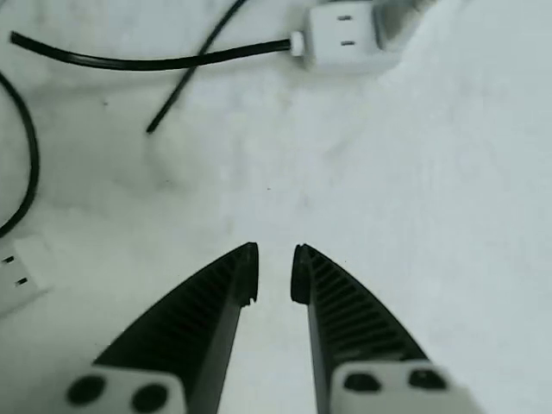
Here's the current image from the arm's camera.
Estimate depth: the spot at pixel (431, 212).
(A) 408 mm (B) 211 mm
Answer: (B)
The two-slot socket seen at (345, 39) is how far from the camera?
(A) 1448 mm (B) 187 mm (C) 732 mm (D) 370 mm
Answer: (B)
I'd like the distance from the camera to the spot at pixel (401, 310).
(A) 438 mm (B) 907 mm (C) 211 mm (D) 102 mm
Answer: (C)
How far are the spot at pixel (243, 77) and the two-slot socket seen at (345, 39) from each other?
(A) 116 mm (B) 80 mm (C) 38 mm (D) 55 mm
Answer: (D)
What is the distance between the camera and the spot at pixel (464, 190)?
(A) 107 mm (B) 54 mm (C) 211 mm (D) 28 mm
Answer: (C)
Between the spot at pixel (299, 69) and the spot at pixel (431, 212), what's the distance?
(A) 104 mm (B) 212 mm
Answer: (A)
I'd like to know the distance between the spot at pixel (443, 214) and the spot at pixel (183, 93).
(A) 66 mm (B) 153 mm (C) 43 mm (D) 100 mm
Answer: (B)
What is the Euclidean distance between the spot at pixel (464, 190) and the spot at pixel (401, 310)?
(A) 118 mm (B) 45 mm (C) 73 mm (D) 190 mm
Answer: (C)
